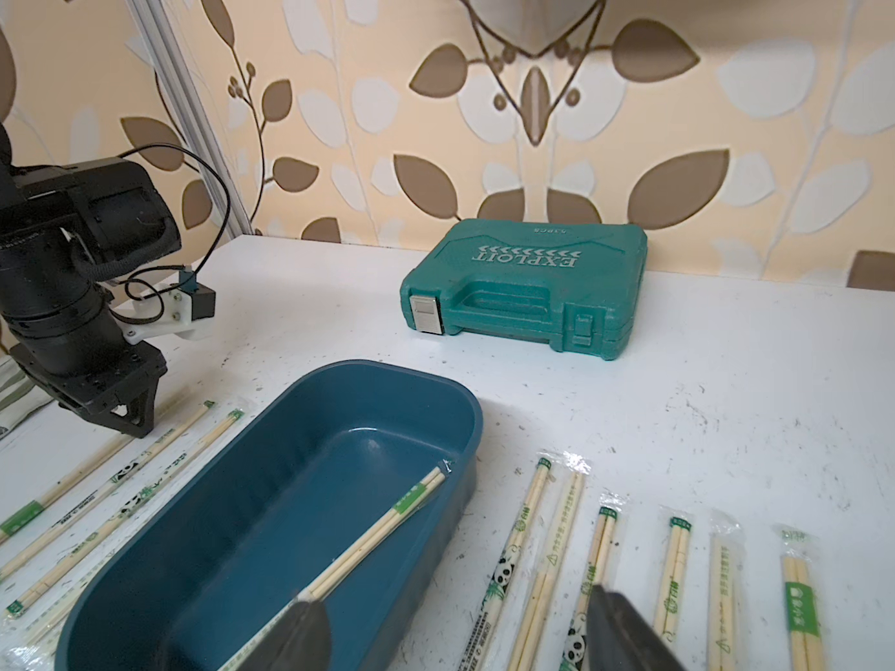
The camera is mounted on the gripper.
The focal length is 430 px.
The green tool case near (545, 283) is located 38 centimetres from the end effector's fingertips.
The left/right displacement of the smooth plastic tray near (364, 423) relative to the tool tip is 8 centimetres to the left.
The remaining forward travel before the fingers are even with the smooth plastic tray near (364, 423) is 26 centimetres.
